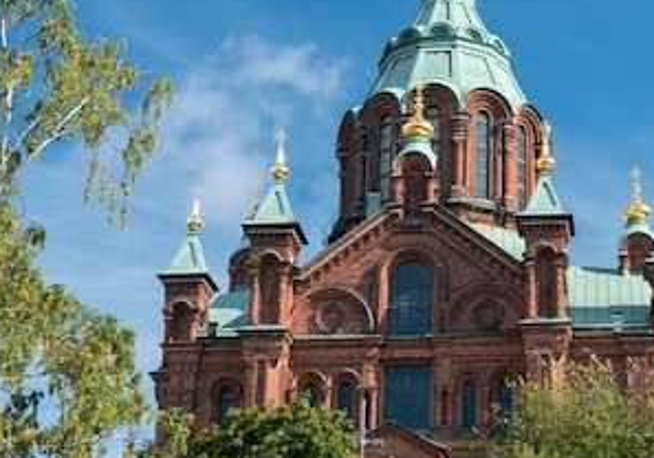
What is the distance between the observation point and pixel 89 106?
29633 mm

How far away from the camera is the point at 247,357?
51.5m

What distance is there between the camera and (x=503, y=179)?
61.0 meters

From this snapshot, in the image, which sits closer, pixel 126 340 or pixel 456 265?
pixel 126 340

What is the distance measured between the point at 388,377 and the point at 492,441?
603 centimetres

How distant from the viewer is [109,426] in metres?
26.7

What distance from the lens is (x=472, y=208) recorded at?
59.7m

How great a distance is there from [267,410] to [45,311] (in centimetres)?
1405

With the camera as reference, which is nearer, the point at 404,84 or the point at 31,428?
the point at 31,428

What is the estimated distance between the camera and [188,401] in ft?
175

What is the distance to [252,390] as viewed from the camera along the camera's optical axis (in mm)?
50781

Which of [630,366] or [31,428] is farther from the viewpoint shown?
[630,366]

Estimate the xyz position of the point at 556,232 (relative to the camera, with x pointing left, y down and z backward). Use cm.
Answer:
(-850, 12, -5161)

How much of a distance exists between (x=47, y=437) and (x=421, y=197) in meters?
30.2

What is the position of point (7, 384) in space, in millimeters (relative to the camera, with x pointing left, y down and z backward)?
(5990, 2933, -27036)

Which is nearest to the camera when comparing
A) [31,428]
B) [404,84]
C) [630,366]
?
[31,428]

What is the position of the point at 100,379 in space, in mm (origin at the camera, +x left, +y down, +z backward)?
(4241, 2840, -26801)

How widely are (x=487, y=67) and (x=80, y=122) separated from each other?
37.1 metres

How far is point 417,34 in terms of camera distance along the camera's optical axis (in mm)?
65639

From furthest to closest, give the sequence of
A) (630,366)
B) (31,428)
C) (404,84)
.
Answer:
(404,84), (630,366), (31,428)

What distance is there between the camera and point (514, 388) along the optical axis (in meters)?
47.8

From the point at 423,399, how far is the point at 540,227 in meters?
7.71

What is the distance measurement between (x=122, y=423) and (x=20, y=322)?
108 inches
